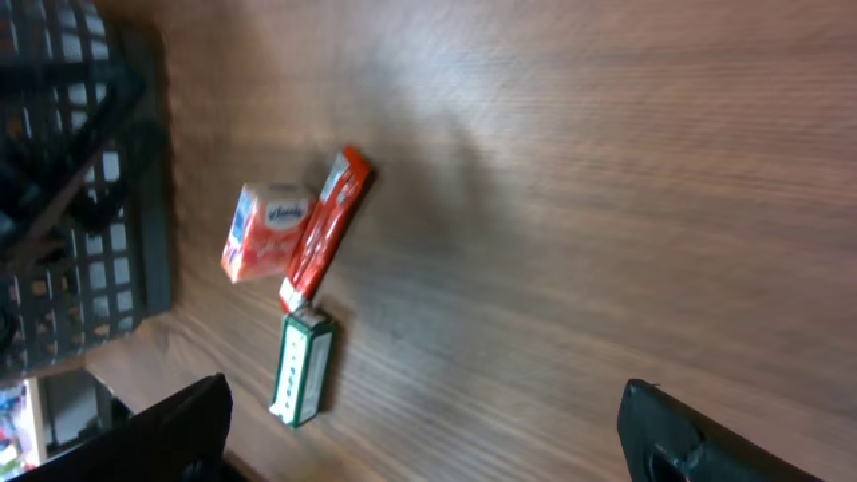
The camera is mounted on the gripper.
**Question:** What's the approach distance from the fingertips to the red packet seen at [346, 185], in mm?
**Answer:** 213 mm

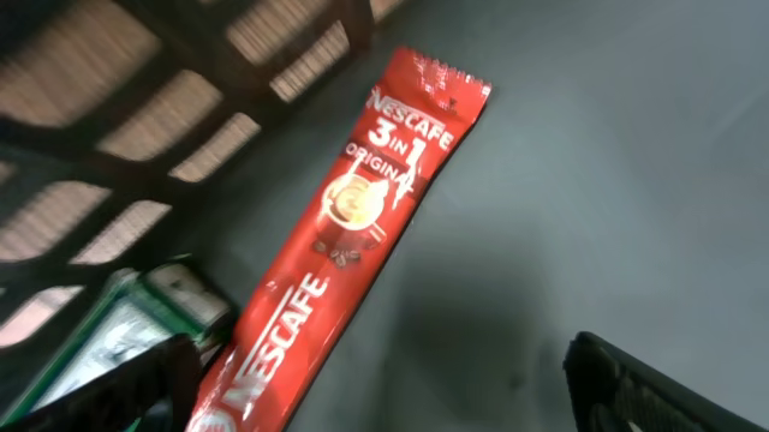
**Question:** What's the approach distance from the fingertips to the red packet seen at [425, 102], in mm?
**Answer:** 64 mm

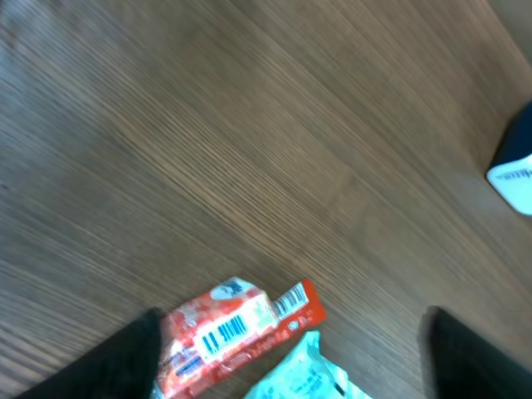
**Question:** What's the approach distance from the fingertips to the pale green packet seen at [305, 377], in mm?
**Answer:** 102 mm

